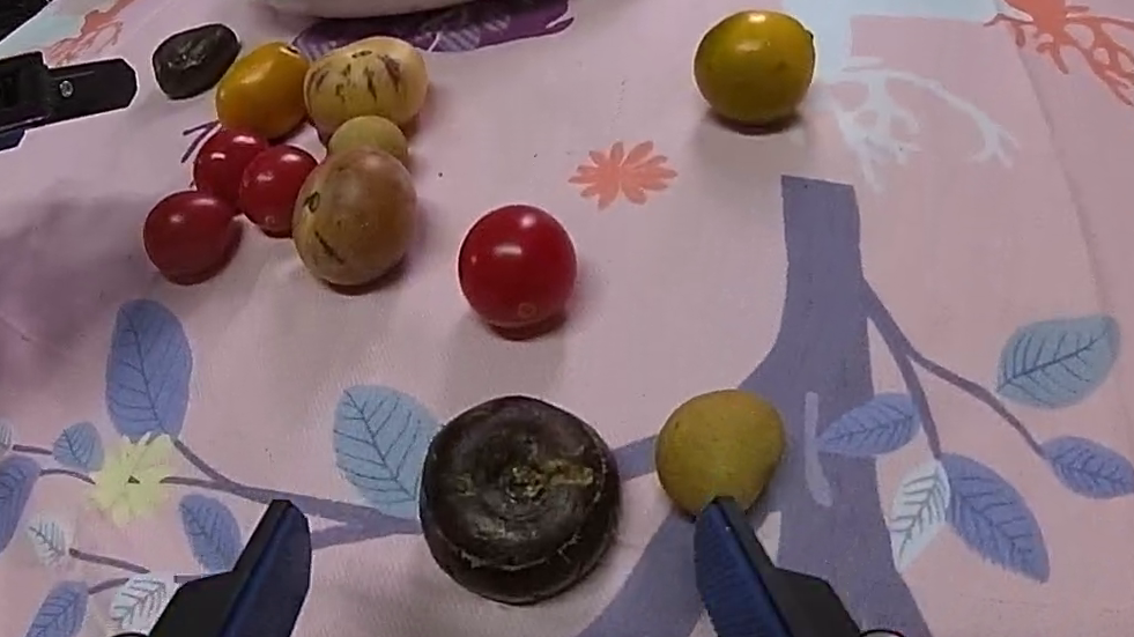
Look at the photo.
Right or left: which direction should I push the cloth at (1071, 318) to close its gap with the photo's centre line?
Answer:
Left.
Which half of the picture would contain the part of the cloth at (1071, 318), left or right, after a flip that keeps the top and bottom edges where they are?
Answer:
Left.
